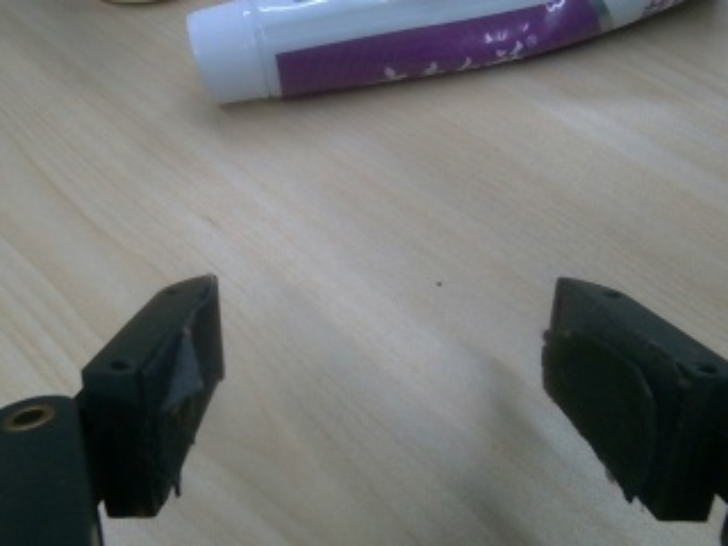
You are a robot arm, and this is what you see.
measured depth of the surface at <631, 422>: 7.3 cm
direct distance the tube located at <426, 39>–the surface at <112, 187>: 10.6 cm
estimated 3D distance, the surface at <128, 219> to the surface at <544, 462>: 12.9 cm
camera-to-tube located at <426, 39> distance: 15.1 cm
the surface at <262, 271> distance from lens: 13.6 cm
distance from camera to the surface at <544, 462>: 11.4 cm
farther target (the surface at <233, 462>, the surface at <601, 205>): The surface at <601, 205>
